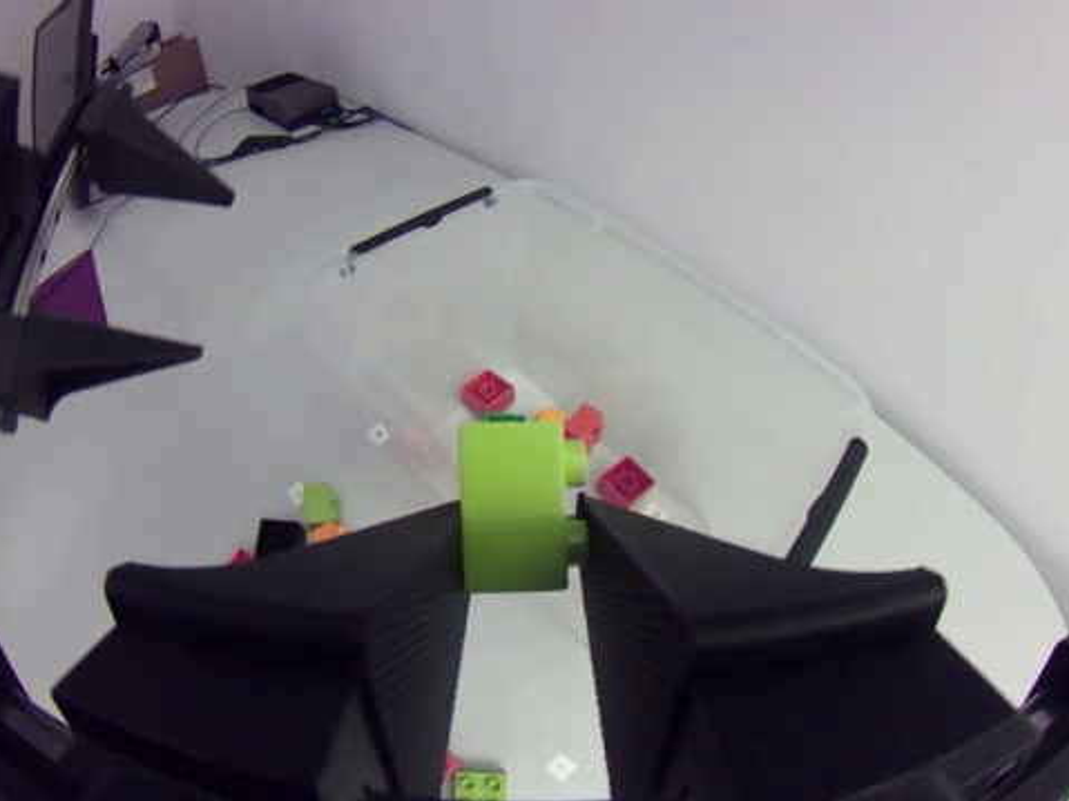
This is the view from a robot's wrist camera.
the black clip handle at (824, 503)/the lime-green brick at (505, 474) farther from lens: the black clip handle
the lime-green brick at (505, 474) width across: 2.0 cm
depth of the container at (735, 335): 28.3 cm
